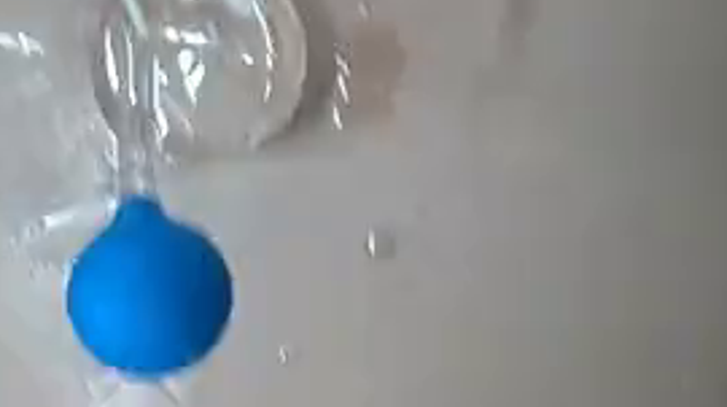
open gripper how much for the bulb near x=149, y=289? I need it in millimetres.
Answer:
Approximately 33 mm.
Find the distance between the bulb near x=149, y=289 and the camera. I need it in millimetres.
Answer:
Approximately 205 mm.
